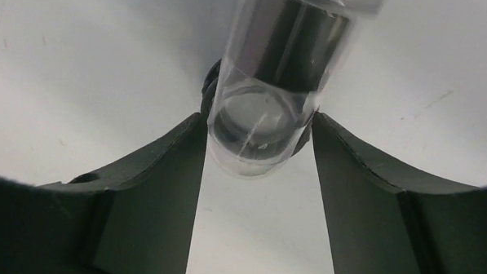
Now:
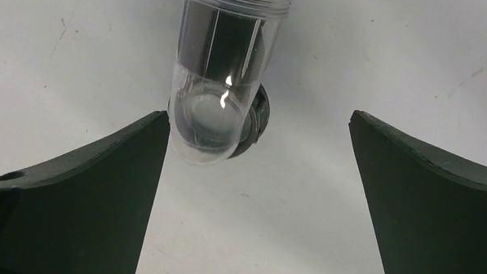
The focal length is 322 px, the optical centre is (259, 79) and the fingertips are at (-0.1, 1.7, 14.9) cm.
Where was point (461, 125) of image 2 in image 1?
[426, 145]
